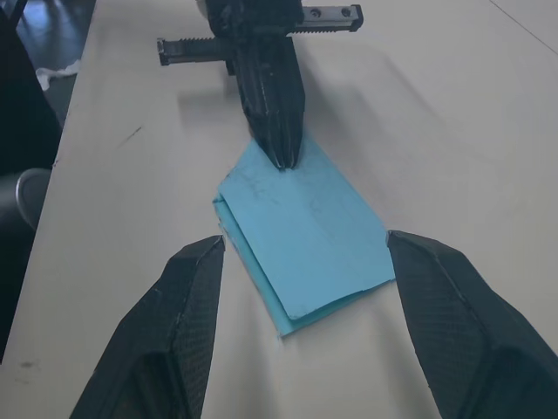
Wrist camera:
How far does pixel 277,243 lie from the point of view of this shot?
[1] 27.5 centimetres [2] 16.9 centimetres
2
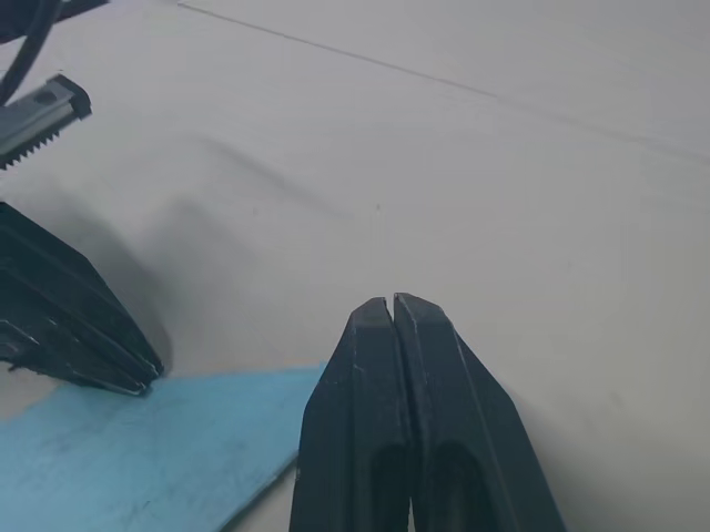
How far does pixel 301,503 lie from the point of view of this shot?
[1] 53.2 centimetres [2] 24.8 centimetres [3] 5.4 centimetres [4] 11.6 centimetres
3
